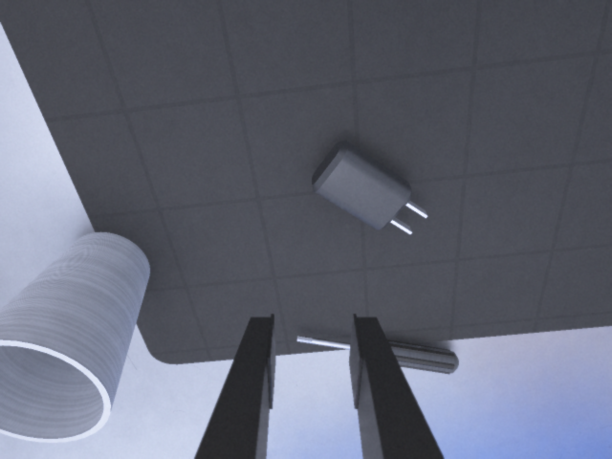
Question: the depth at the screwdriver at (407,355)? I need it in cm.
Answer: about 29.3 centimetres

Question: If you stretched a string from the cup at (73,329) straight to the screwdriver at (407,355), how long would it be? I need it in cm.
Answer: about 20.4 centimetres

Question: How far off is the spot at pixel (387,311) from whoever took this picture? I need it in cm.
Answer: about 28.9 centimetres

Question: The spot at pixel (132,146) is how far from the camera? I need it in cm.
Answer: about 22.6 centimetres

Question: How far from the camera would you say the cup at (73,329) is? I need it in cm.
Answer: about 18.5 centimetres

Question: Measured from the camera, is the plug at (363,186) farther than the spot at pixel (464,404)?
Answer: no

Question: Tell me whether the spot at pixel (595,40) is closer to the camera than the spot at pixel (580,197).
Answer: yes

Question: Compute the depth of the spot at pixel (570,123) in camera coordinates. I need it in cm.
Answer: about 22.1 centimetres

